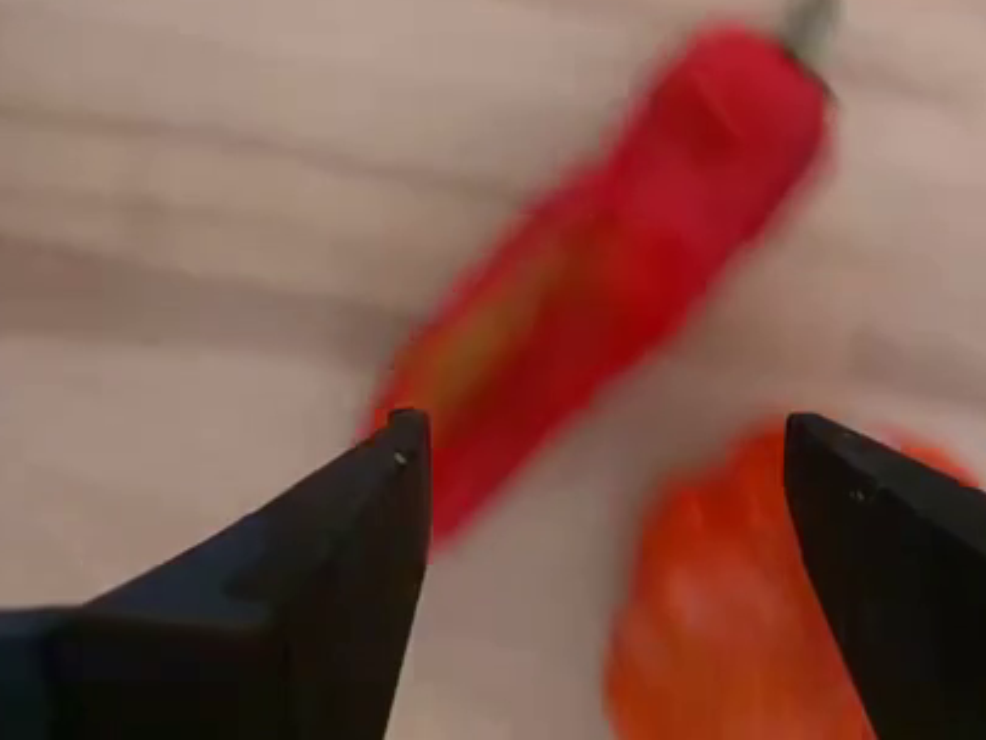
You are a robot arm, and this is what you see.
Vertically, in the tool's frame, how far is it from the tool tip's line to the long red chilli pepper seen at <609, 264>? [centimeters] Return JSON. Use signs: + is down. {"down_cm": -1.1}
By how much should the gripper move forward to bring its tips level with the long red chilli pepper seen at <609, 264>? [centimeters] Return JSON. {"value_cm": 4.7}
